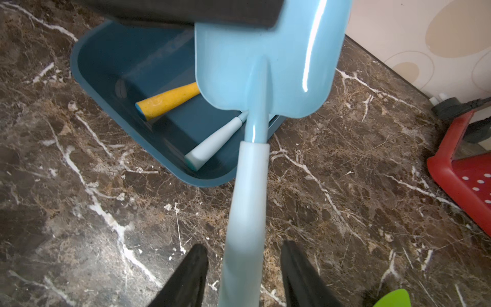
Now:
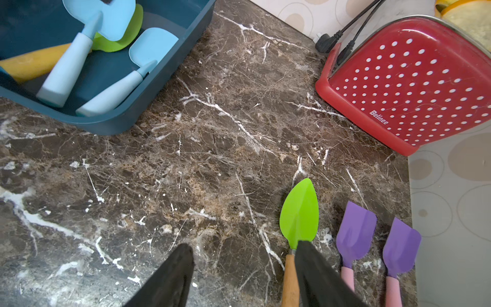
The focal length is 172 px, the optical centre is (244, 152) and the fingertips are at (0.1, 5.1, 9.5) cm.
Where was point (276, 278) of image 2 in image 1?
out of view
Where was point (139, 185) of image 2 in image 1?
[217, 244]
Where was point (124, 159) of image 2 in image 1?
[209, 211]
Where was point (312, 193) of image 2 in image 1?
out of view
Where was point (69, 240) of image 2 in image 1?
[151, 286]
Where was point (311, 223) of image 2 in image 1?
out of view
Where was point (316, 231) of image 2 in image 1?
out of view
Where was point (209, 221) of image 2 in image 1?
[278, 306]
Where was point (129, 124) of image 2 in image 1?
[224, 182]
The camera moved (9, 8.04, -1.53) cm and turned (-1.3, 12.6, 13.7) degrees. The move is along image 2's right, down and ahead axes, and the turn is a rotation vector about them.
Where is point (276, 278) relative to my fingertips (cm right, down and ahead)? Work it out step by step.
In image 1: out of view, so can't triangulate
Depth by eye ≈ 26.0 cm
Right of the camera ≈ 4.8 cm
Down from the camera ≈ 17.8 cm
Offset = (right, down, depth) − fingertips = (4.8, 17.8, 26.0) − (0.1, 5.1, 9.5) = (4.7, 12.7, 16.5) cm
Between the fingers? no
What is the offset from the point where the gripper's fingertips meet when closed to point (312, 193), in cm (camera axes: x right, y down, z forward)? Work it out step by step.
In image 1: out of view, so can't triangulate
Depth by eye ≈ 30.6 cm
Right of the camera ≈ 12.0 cm
Down from the camera ≈ 6.8 cm
Offset = (right, down, depth) − fingertips = (12.0, 6.8, 30.6) − (0.1, 5.1, 9.5) = (11.9, 1.7, 21.1) cm
Between the fingers? no
